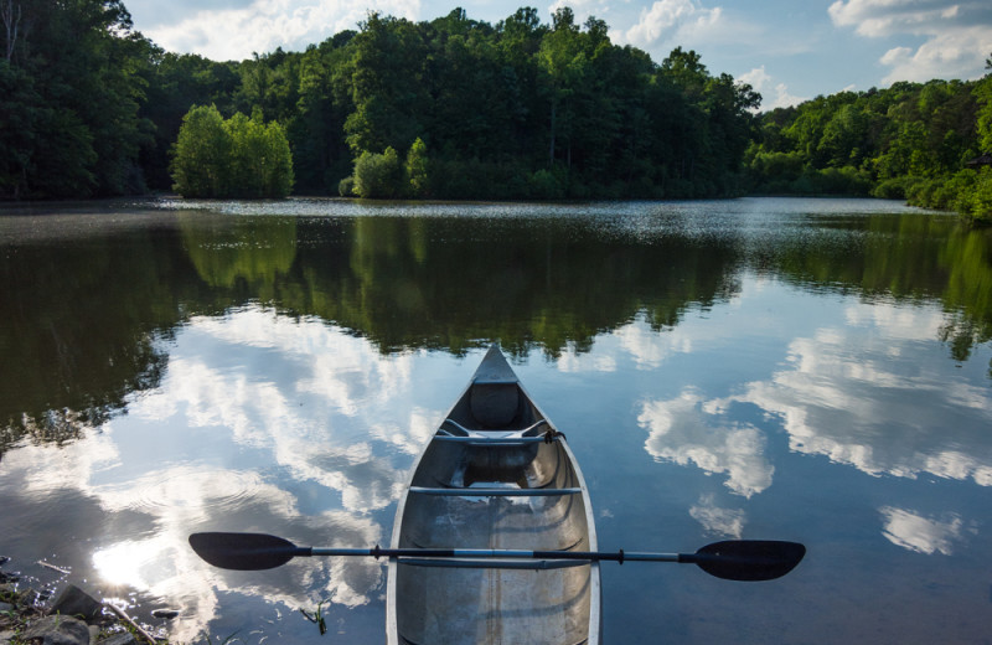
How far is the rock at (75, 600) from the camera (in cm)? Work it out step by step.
Edge pixels: (52, 600), (101, 610)
True size: about 33.7 cm
Size in the image = sqrt((101 - 52)^2 + (610 - 600)^2) = 50 px
Focal length: about 650 px
Distance from the camera = focal length * true size / size in the image = 650 * 33.7 / 50 = 438.1 cm
